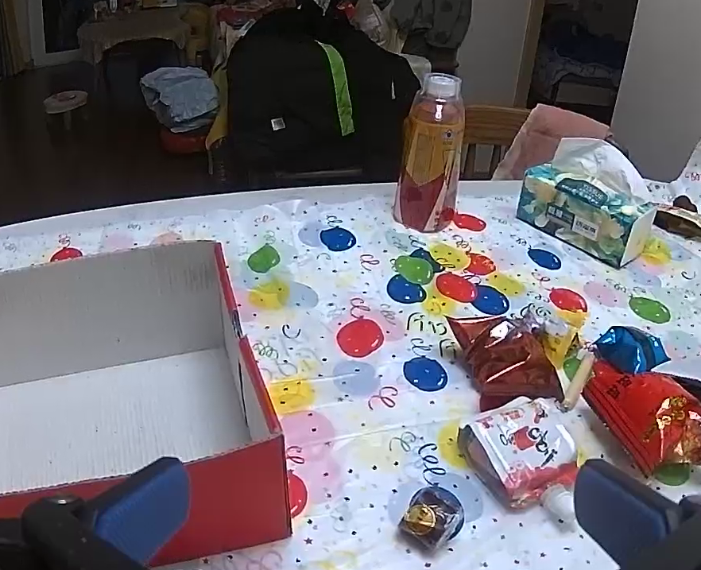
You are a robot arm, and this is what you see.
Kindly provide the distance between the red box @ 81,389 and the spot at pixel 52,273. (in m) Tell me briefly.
0.102 m or so.
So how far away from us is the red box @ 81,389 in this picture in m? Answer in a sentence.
That's 0.455 m.
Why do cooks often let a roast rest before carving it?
Resting lets the juices settle in the meat, so less runs out when it is cut.
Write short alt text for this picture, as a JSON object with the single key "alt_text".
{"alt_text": "Gripper view of a dining table with wrapped snacks, a bottle, tissues and an open box"}
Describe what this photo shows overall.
A table with a festive printed cloth holds an open box, a drink bottle, a pack of tissues and several shiny wrapped snacks. Behind it is a dim room with a dark jacket with a bright stripe, a chair and some household clutter. Two gripper tips poke in at the bottom of the view.
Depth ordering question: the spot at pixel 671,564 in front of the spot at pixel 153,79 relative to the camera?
Yes.
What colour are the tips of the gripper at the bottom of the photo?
The gripper tips are dark blue.
